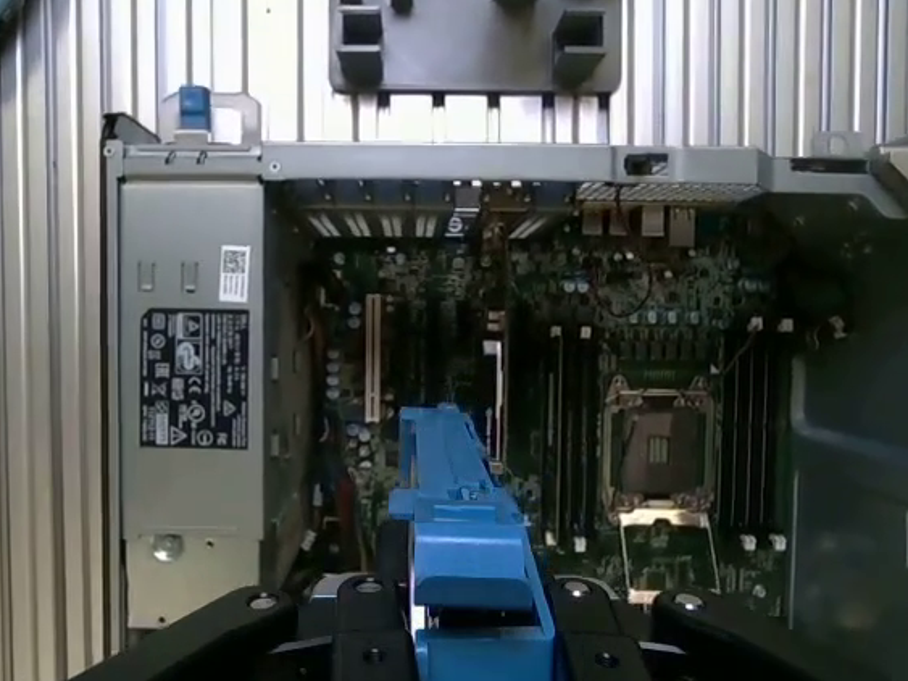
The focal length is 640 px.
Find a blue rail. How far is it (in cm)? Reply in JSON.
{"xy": [471, 546], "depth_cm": 11.3}
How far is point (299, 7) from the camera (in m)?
0.458
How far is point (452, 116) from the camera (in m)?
0.458
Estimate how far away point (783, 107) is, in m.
0.453
